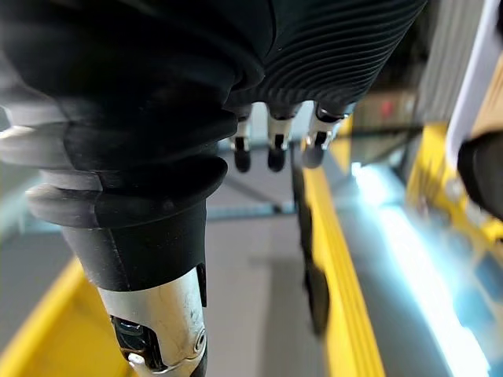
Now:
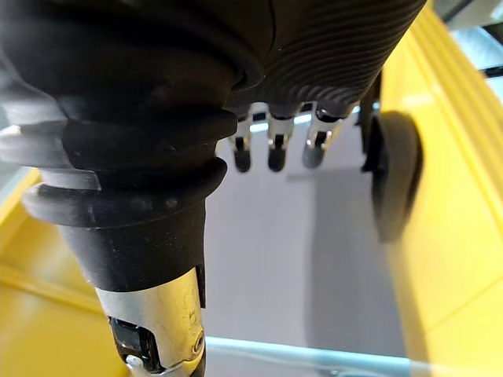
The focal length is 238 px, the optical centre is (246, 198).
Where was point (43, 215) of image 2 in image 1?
on the gripper
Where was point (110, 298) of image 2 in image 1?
on the gripper
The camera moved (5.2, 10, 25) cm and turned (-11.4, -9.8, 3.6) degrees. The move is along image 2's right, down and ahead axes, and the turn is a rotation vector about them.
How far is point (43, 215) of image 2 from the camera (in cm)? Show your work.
In image 1: it moves with the camera, so can't triangulate
Depth ≈ 5.9 cm
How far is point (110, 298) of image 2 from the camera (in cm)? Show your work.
In image 1: it moves with the camera, so can't triangulate
Depth ≈ 8.0 cm
